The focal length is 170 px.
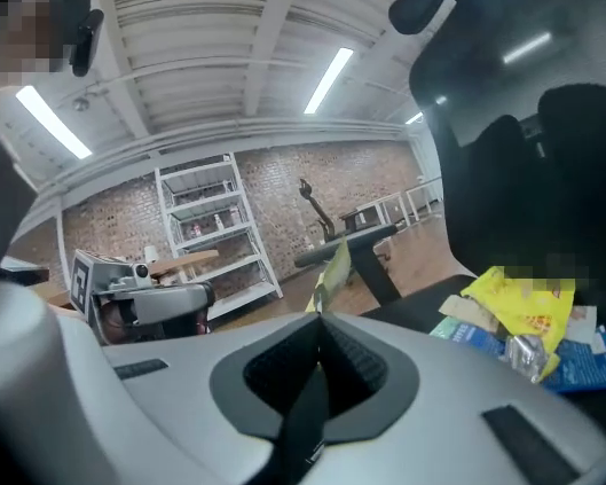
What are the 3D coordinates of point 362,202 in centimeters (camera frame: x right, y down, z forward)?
(128.8, -86.4, 355.2)

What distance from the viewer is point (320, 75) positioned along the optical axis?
6.713 ft

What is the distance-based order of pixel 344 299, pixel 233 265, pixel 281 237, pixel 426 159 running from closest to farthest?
pixel 344 299
pixel 233 265
pixel 281 237
pixel 426 159

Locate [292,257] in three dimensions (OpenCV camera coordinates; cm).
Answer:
(-17.1, 24.7, 285.9)

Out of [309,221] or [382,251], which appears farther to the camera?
[309,221]

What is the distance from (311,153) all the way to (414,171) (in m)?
3.65

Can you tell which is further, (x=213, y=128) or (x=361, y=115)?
(x=361, y=115)

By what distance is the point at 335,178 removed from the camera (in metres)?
3.35

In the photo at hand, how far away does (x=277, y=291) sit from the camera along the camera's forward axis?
7.174 feet

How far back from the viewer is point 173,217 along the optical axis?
1.90m

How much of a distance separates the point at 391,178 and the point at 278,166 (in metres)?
3.02

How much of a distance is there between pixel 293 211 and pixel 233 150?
147.9 centimetres

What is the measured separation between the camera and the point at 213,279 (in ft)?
7.81

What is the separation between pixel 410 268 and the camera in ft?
4.92

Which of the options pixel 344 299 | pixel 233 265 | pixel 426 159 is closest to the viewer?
pixel 344 299

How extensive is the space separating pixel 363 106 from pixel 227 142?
3066mm

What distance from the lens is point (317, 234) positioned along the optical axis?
10.061ft

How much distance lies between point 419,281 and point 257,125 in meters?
3.05

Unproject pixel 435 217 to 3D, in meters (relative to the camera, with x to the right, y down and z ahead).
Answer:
(2.561, -0.456, 2.787)

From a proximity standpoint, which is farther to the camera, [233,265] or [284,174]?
[284,174]

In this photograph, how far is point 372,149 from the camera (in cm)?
391.7

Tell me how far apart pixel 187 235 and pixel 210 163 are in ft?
3.96

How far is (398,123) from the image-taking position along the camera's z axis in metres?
3.85
